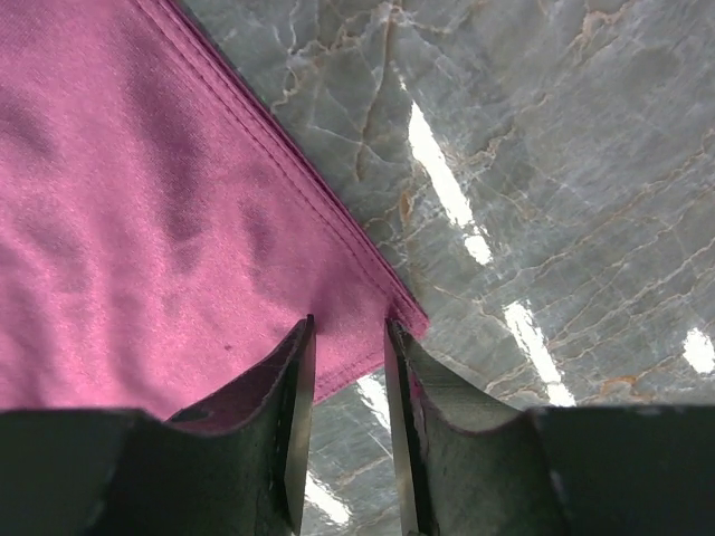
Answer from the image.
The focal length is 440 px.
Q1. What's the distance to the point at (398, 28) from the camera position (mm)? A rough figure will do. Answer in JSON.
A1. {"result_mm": 114}

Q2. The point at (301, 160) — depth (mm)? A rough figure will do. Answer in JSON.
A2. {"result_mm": 129}

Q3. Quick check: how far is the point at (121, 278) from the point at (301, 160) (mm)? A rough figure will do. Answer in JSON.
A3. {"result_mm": 74}

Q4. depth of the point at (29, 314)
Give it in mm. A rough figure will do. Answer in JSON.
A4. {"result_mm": 151}

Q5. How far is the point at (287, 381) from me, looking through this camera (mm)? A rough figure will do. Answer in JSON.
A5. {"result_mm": 96}

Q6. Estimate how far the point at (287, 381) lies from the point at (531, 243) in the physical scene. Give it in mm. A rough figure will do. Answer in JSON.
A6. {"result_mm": 95}

